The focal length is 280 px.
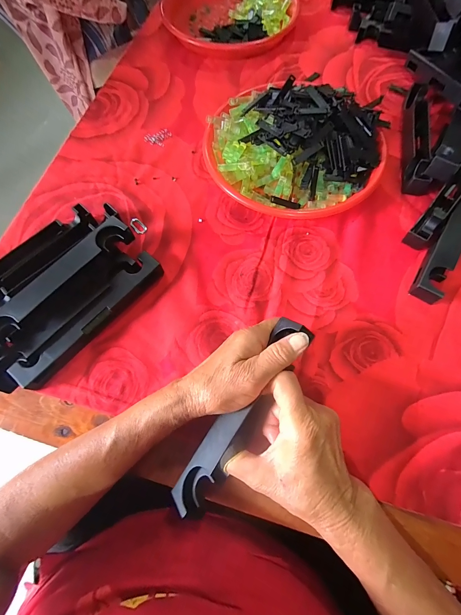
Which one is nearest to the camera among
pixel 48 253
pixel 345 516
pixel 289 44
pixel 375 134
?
pixel 345 516

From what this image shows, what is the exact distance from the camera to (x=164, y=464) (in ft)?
1.002

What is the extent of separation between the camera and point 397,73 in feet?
1.579

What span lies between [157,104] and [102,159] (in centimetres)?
14.4

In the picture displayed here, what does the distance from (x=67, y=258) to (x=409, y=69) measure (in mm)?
627

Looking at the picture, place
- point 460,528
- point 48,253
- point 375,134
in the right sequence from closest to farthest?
point 460,528
point 48,253
point 375,134

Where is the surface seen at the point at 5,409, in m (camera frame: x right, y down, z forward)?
(-0.245, 0.111, 0.304)

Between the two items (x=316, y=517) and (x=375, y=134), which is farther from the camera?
(x=375, y=134)

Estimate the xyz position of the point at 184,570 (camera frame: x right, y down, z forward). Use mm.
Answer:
(-39, 226, 241)

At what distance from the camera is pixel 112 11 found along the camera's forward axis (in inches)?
18.78

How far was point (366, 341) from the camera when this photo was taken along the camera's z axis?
0.326 meters

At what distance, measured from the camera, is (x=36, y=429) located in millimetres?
301

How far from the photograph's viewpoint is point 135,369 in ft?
1.047

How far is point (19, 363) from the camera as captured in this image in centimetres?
30.1

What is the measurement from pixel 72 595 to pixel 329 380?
0.990ft

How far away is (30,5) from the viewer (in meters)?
0.425

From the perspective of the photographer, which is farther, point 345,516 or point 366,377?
point 366,377

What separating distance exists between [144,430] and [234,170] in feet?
1.119

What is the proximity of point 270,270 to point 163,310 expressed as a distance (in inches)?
5.71

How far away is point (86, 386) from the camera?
0.313 meters

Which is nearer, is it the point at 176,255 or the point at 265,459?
the point at 265,459

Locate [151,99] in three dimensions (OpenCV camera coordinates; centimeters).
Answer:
(-13.4, -35.4, 47.5)

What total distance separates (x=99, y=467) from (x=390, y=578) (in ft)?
0.798
